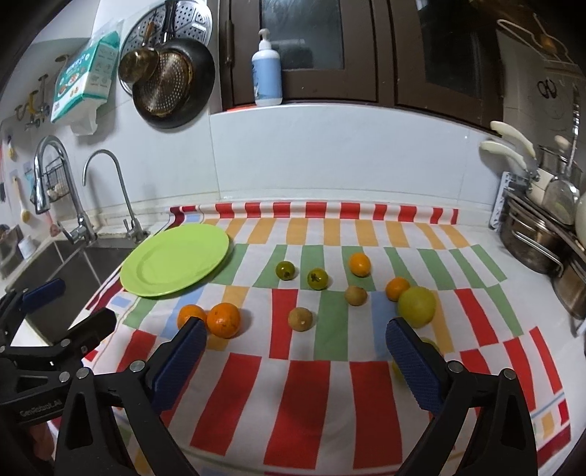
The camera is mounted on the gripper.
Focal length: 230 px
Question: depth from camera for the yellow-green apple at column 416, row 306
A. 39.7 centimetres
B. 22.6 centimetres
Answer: B

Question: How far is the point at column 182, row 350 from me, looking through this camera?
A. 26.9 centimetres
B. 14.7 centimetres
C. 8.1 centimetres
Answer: C

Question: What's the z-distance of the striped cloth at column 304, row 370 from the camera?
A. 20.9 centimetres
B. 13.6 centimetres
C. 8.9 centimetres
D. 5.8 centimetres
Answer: A

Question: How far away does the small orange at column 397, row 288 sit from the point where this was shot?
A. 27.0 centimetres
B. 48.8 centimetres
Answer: A

